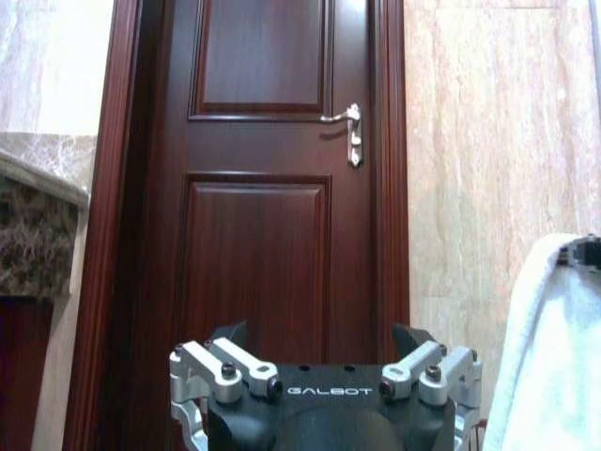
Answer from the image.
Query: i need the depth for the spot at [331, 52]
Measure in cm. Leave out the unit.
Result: 97.0
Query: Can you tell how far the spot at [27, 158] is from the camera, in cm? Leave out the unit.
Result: 83.5
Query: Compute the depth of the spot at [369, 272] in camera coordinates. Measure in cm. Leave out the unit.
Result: 86.1
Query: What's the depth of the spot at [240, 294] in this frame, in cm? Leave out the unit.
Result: 88.2
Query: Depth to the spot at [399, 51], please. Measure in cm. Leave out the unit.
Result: 83.8
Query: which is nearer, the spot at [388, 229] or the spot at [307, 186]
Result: spot at [388, 229]
